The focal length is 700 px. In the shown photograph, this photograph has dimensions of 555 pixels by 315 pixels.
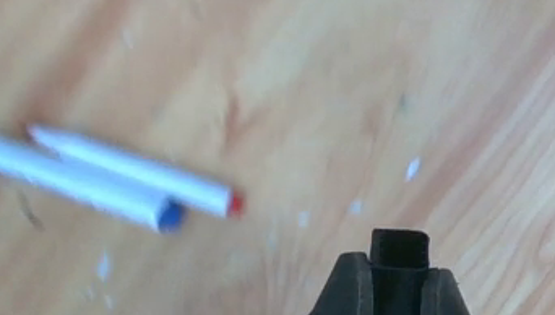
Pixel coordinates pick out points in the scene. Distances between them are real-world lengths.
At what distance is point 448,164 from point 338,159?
1.70 inches

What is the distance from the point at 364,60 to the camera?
27.3 cm

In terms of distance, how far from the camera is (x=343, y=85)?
27.4 centimetres

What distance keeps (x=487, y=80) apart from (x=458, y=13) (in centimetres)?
2.8

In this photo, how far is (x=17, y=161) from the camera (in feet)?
0.92

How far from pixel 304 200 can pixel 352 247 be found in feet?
0.09

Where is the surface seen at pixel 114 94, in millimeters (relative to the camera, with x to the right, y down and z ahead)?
(-61, -23, 285)

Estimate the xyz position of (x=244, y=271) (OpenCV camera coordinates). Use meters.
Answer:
(-0.012, 0.045, 0.279)

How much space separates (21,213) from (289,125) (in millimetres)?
108

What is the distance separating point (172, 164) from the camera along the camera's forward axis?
282 mm

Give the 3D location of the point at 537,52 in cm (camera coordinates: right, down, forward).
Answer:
(10.2, -4.1, 26.4)

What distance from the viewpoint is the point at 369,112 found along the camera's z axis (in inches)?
10.73

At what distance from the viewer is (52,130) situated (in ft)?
0.94

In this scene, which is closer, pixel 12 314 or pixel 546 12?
pixel 546 12

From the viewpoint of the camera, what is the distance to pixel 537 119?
26.4cm

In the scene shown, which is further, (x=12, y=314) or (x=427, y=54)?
(x=12, y=314)

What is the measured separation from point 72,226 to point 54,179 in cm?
2.1

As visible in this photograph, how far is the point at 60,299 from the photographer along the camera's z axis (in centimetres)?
28.8

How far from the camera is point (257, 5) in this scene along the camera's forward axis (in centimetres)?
27.8

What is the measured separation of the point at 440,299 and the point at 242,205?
17.1cm
